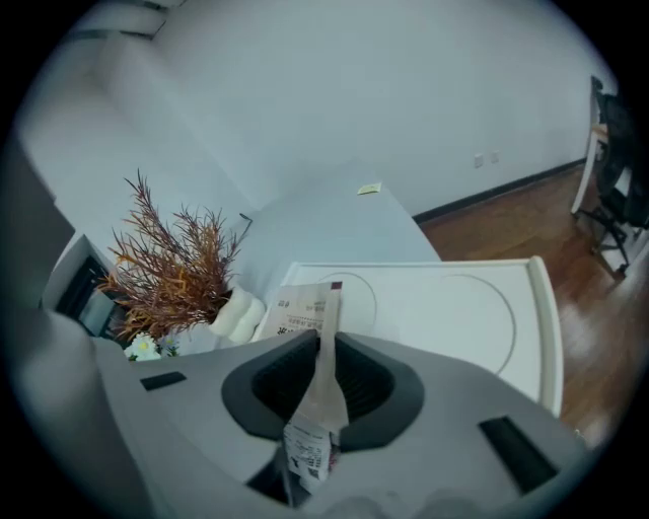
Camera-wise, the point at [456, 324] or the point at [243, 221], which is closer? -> The point at [456, 324]
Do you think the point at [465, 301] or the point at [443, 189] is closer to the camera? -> The point at [465, 301]
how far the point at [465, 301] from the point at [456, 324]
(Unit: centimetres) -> 1.9 centimeters
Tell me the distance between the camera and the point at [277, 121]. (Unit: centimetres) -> 65.6 centimeters
